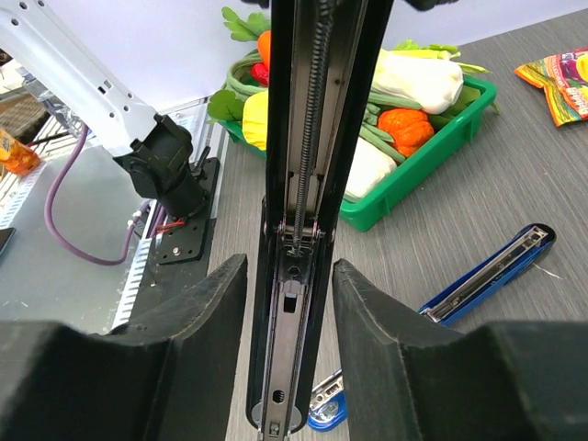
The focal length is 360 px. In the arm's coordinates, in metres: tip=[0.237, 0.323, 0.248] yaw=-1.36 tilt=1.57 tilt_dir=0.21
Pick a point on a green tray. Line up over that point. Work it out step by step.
Green tray: at (362, 213)
Where the gripper would land: (363, 399)
Gap right in the image ≈ 0.025 m
Gap up in the image ≈ 0.169 m
Image right, in the arm's axes = (cos(yaw), sin(yaw)) = (cos(-1.36), sin(-1.36)) = (0.209, -0.978)
Image up, in the arm's axes = (-sin(yaw), cos(yaw)) = (0.978, 0.209)
Move = gap right × image right + gap up × image up = 0.025 × (0.209, -0.978) + 0.169 × (0.978, 0.209) = (0.171, 0.011) m
New position = tip + move = (0.237, 0.323) + (0.171, 0.011) = (0.408, 0.334) m
Distance to move = √(0.171² + 0.011²) = 0.171 m
Lined up before moving (within 0.02 m)? 0.171 ≥ 0.02, so no
